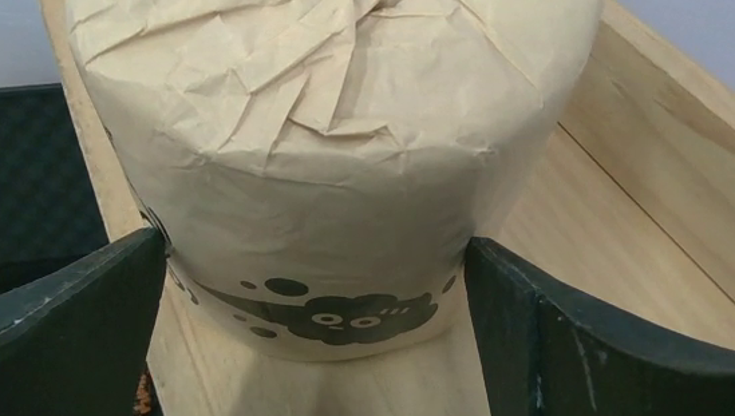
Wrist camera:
Tell me how far into the scene the cartoon-print tan roll near (323, 84) sits, measured from the camera. I need it in millimetres. No need to be exact. Leave out the unit.
Answer: 94
need distance point (627, 157) to point (538, 27)
I need it in millimetres. No need to be exact. Leave out the unit.
Answer: 127
Could you estimate how far point (325, 276) is from the camera? I need it in millimetres. No need to be exact. Leave out the unit.
Answer: 125
Estimate the true distance between point (131, 32) and point (325, 276). I need it in millimetres. No need to be exact. Leave out the unit.
Answer: 62
Given point (402, 290) and point (627, 157), return the one farther from the camera.
Answer: point (627, 157)
